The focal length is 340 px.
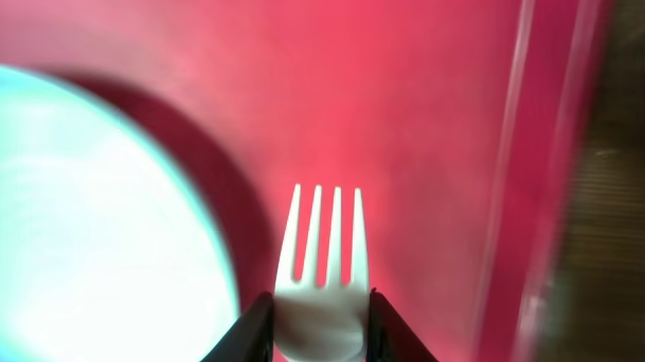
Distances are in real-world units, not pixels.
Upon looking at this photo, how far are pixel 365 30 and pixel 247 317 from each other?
3.85 inches

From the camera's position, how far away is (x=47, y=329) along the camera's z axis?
6.76 inches

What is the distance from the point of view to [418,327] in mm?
150

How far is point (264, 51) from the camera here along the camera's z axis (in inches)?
4.88

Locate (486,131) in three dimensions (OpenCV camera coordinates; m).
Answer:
(0.059, -0.018, 0.124)

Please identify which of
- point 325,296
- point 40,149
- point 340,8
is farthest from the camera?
point 40,149

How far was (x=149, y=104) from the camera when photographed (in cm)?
13.4

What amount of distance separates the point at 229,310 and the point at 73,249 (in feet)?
0.26

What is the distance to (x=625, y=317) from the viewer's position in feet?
0.45

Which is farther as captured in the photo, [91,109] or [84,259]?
[84,259]

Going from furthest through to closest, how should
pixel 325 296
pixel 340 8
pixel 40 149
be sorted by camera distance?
pixel 40 149
pixel 340 8
pixel 325 296

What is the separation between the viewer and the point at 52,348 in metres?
0.17

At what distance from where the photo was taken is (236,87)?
12.9 cm

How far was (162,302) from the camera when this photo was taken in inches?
6.18

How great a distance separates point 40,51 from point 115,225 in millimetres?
75

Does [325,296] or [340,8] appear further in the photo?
[340,8]

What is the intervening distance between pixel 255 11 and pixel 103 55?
0.06 m

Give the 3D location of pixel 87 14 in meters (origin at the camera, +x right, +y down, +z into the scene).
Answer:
(-0.088, -0.062, 0.127)

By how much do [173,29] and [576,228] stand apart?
0.17 metres

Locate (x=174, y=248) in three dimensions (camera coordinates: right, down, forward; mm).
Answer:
(-64, 29, 147)

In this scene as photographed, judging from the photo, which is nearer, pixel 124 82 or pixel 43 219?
pixel 124 82

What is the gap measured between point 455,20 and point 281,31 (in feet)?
0.20

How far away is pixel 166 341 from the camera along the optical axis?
16.3cm
